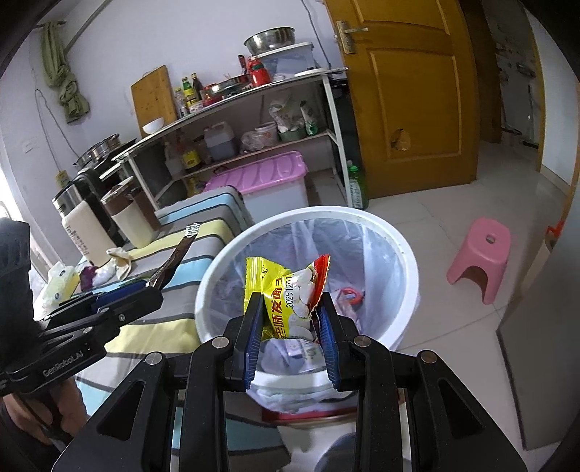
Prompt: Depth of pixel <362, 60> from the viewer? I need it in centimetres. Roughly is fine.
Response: 72 cm from the camera.

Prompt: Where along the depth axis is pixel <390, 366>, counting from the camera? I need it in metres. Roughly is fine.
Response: Maybe 0.06 m.

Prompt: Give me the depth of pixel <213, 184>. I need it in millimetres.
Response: 1118 mm from the camera.

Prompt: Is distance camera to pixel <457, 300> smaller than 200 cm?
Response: yes

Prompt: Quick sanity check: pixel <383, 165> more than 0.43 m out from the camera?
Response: yes

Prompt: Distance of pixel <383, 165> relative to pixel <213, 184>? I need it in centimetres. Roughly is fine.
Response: Looks like 91 cm.

